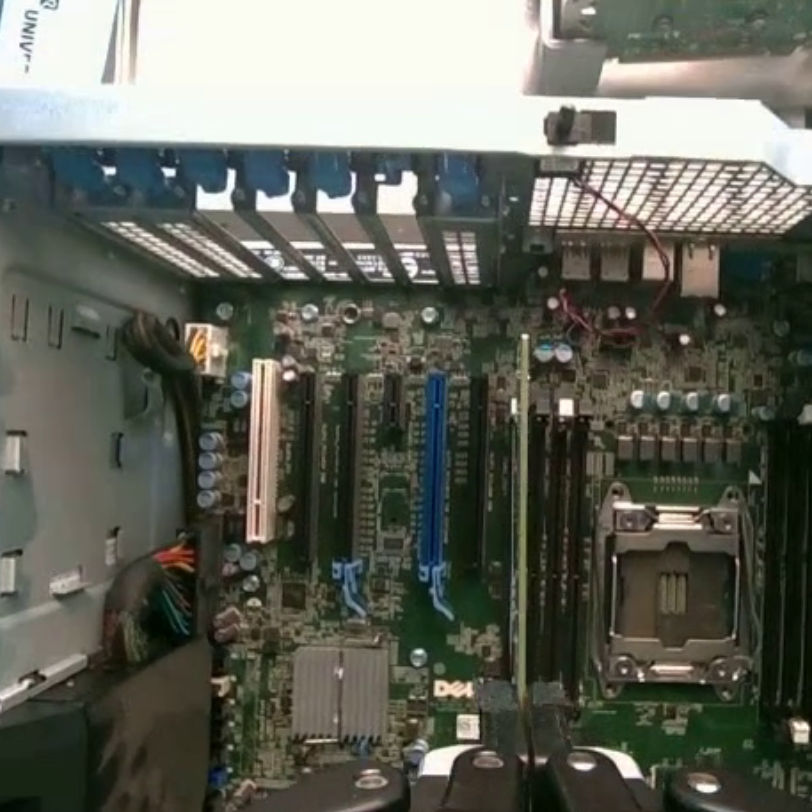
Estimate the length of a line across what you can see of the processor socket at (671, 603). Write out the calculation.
Real size ≈ 8.3 cm
Opposite edges: (671, 505), (671, 681)
Size in the image = 681 - 505 = 176 px
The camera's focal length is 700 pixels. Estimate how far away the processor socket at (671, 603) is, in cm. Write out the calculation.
Distance from the camera = focal length × real size / size in the image = 700 × 8.3 / 176 = 33.0 cm
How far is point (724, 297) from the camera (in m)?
0.34
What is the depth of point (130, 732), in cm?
24.5
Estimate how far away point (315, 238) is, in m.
0.27
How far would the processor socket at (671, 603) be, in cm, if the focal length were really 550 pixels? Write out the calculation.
Distance from the camera = focal length × real size / size in the image = 550 × 8.3 / 176 = 25.9 cm
